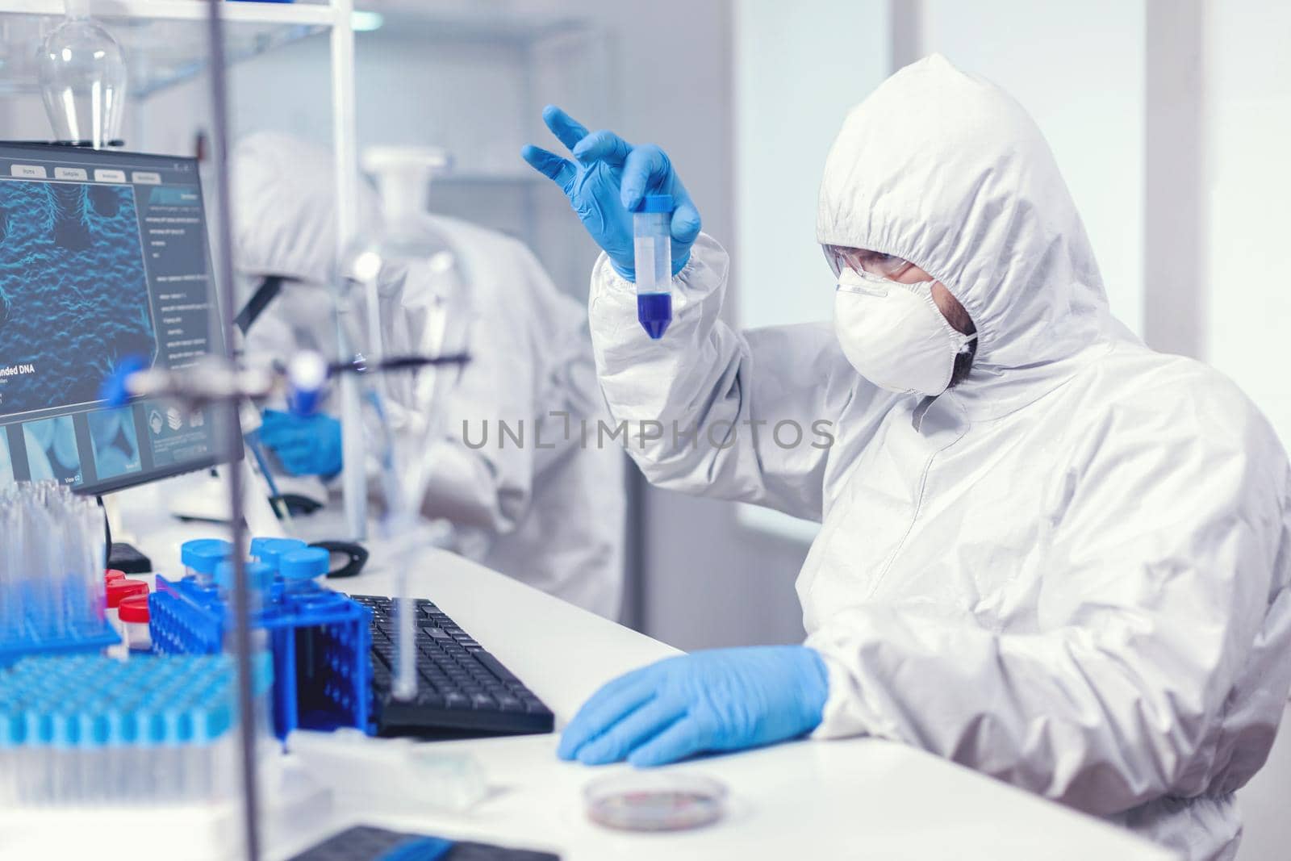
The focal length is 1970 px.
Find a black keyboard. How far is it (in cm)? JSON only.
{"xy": [449, 683], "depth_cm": 136.6}
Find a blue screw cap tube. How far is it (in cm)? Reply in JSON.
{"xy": [653, 262], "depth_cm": 171.9}
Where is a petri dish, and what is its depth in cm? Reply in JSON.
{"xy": [655, 800], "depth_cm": 119.6}
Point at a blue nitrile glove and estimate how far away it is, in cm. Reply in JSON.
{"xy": [701, 705], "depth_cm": 129.2}
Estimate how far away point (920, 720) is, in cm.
134.2
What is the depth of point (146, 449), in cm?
171.1
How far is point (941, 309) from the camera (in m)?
1.665
